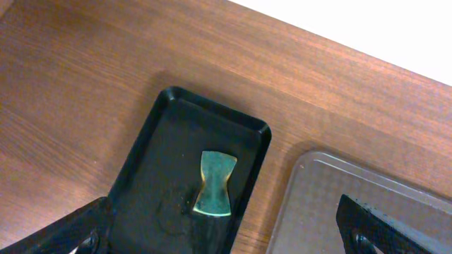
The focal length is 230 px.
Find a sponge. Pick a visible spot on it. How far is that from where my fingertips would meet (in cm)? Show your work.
Where the fingertips would meet: pixel (224, 208), depth ≈ 9.5 cm
Sponge: pixel (215, 184), depth ≈ 34.8 cm
Forward = object depth − fingertip depth = 34.8 − 9.5 = 25.3 cm
Right of the fingertips ≈ -1.6 cm
Down from the fingertips ≈ 5.3 cm
Distance = √(forward² + right² + down²) = √(25.3² + (-1.6)² + 5.3²) = 25.9 cm
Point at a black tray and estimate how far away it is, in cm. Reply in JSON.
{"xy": [142, 162], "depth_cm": 37.2}
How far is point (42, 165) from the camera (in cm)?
36.3
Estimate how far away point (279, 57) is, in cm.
44.1
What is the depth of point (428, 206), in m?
0.384
